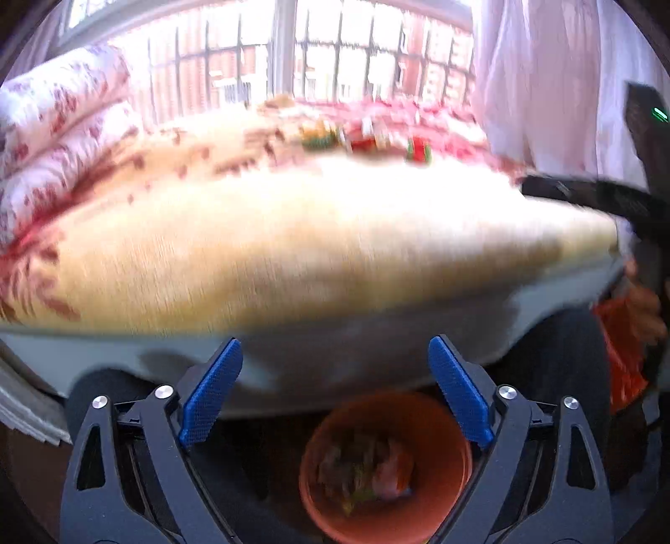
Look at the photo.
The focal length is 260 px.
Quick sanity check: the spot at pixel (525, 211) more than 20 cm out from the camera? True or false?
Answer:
True.
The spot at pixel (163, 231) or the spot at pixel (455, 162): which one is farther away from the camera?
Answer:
The spot at pixel (455, 162) lies farther out.
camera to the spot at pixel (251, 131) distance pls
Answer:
About 41.9 cm from the camera.
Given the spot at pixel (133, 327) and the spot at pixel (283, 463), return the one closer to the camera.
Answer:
The spot at pixel (133, 327).
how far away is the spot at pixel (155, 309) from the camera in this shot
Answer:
14.7 cm.
